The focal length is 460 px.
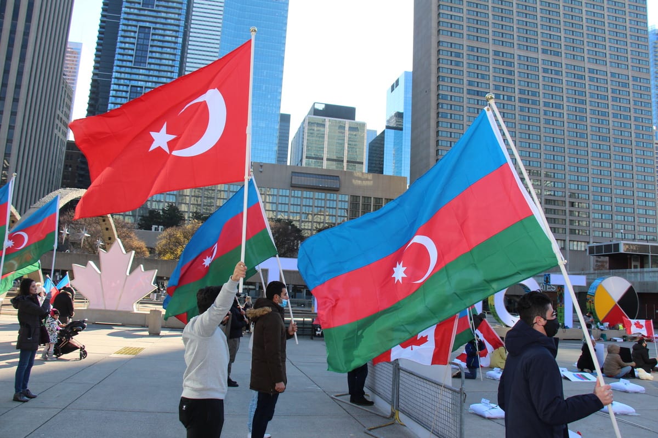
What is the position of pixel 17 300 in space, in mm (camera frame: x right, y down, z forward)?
(-4743, 1239, 7070)

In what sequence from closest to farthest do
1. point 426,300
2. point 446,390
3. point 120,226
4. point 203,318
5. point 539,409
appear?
point 539,409 → point 203,318 → point 426,300 → point 446,390 → point 120,226

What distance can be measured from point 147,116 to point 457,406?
5163 mm

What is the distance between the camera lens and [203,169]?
582 cm

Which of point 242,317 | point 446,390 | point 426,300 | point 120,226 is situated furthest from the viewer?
point 120,226

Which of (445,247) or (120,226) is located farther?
(120,226)

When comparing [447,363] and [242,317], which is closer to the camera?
[447,363]

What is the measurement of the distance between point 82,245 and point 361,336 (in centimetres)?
6822

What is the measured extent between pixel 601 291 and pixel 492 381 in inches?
437

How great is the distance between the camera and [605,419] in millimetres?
7410

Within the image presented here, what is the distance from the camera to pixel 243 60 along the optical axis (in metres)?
6.14

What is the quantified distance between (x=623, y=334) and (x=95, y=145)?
28.0m

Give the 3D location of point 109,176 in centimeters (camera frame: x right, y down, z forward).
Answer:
(-275, -54, 584)

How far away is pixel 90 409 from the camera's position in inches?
248

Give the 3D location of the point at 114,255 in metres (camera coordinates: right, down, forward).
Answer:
(-9.38, 1.62, 20.30)

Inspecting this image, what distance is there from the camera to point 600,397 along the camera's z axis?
9.54 feet

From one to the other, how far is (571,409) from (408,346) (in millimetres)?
3540

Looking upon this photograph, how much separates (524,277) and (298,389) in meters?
5.81

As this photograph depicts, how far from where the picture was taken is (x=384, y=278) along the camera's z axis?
4969 mm

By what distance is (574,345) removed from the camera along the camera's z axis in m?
21.1

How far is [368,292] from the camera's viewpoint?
4.97 m

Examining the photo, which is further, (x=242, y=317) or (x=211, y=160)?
(x=242, y=317)

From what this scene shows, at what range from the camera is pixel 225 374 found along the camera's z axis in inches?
149
